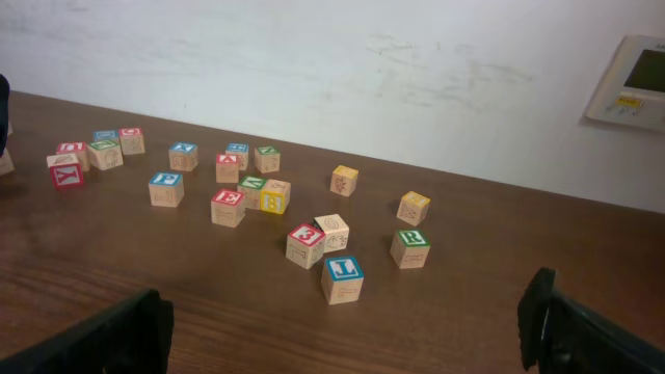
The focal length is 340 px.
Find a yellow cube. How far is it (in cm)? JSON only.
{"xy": [275, 192], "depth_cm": 41.7}
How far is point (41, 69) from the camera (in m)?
0.64
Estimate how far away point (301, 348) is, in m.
0.27
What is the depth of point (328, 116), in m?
0.60
